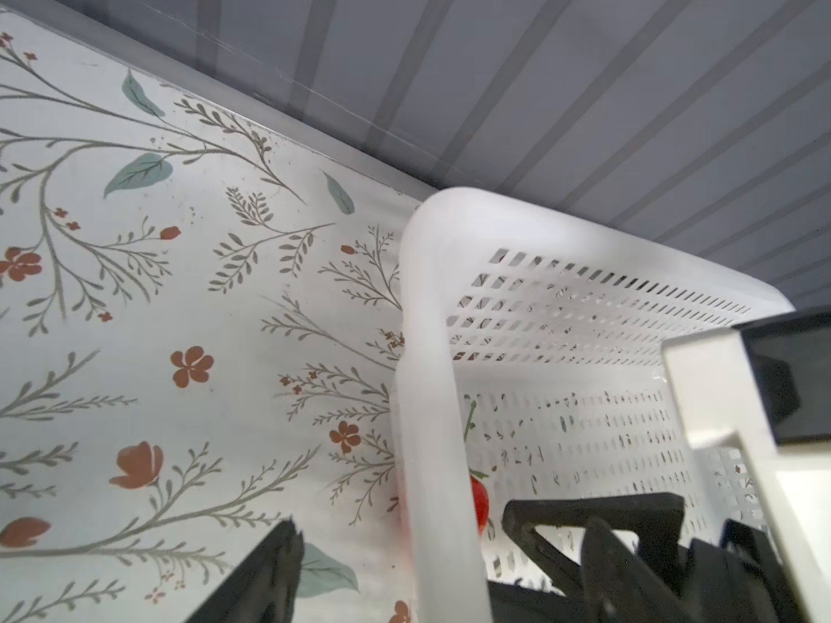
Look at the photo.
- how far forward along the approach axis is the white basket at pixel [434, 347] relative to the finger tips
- approx. 3 cm
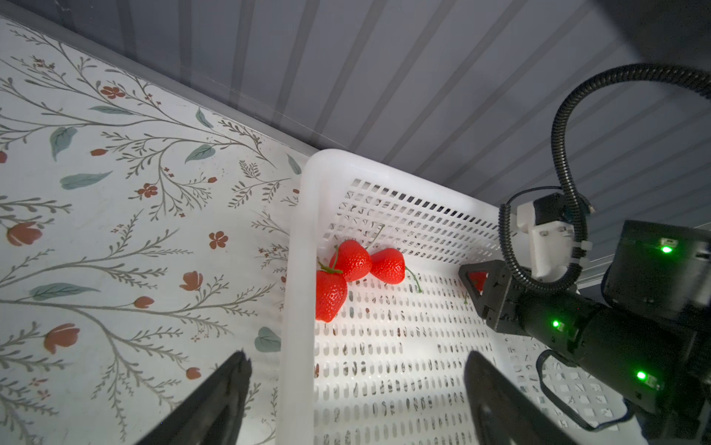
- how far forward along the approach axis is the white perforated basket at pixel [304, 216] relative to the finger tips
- approx. 8 cm
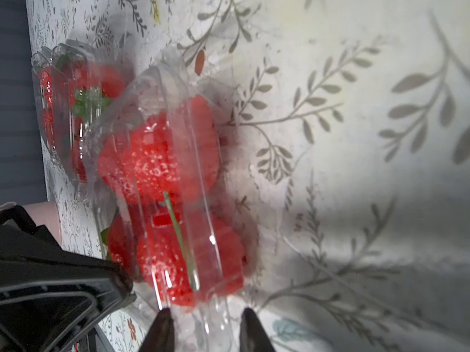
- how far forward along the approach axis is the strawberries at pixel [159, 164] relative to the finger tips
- approx. 3 cm
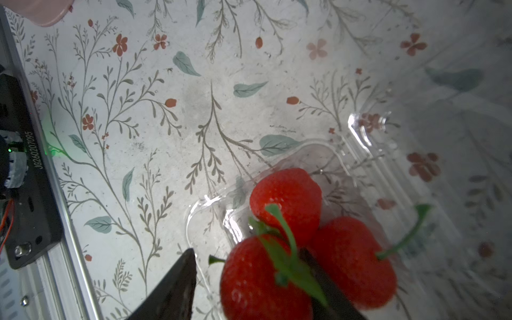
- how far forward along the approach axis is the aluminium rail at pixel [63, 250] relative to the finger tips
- approx. 6 cm
